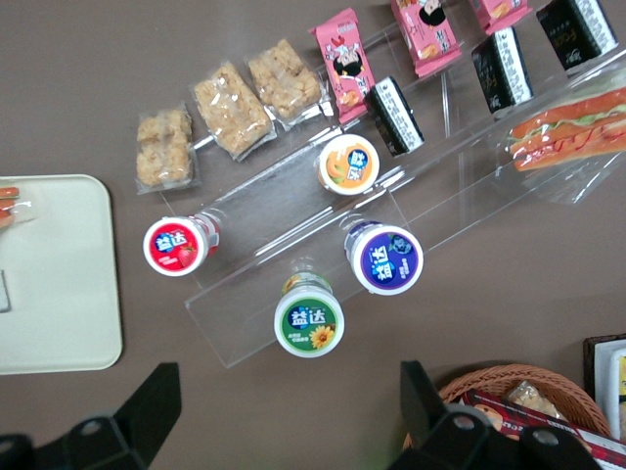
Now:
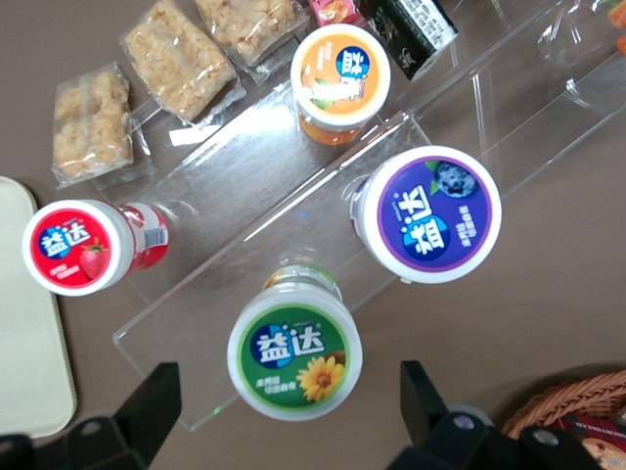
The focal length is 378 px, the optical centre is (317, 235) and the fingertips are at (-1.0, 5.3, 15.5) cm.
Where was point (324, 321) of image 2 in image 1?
[327, 308]
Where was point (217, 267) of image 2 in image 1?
[257, 268]
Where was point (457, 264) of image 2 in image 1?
[397, 287]
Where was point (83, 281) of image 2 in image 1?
[178, 267]
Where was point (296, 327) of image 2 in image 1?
[312, 309]
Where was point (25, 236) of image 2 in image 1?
[147, 236]
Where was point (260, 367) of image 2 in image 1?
[291, 328]
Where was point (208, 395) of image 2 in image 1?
[240, 346]
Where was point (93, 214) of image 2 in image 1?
[190, 228]
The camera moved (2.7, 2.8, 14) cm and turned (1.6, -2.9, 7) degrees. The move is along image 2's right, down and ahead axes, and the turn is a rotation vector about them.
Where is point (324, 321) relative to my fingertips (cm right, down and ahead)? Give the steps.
Same point in image 1: (327, 308)
Lens distortion: small
With the camera's turn undone = (327, 308) rotated by (-1.6, 2.9, -7) degrees = (356, 316)
Disparity in x = 356 - 324 = 32 px
Pixels from centre = 356 - 317 = 39 px
Depth = (focal length * move right - pixels from centre * move ahead) / disparity = (378 * 2.7 - 39 * 14) / 32 = (1020.6 - 546) / 32 = 474.6 / 32 = 14.8 cm
Right of the camera = (x - centre x) * depth / focal length = (324 - 317) * 14.8 / 378 = 0.3 cm
Down from the camera = (y - centre y) * depth / focal length = (321 - 235) * 14.8 / 378 = 3.4 cm
From the fingertips = (right, down, depth) - fingertips = (0.3, 3.4, 14.8) - (-1.0, 5.3, 15.5) = (1.3, -1.9, -0.7) cm
Between the fingers? no
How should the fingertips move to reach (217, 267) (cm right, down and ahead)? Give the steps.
Same point in image 1: (257, 268)
Lens distortion: small
With the camera's turn undone = (257, 268) rotated by (-1.6, 2.9, -7) degrees = (281, 284)
Disparity in x = 281 - 217 = 64 px
Pixels from centre = 281 - 317 = -36 px
Depth = (focal length * move right - pixels from centre * move ahead) / disparity = (378 * 2.7 - (-36) * 14) / 64 = (1020.6 - (-504)) / 64 = 1524.6 / 64 = 23.8 cm
Right of the camera = (x - centre x) * depth / focal length = (217 - 317) * 23.8 / 378 = -6.3 cm
Down from the camera = (y - centre y) * depth / focal length = (267 - 235) * 23.8 / 378 = 2.0 cm
From the fingertips = (right, down, depth) - fingertips = (-6.3, 2.0, 23.8) - (-1.0, 5.3, 15.5) = (-5.3, -3.3, 8.3) cm
Between the fingers? no
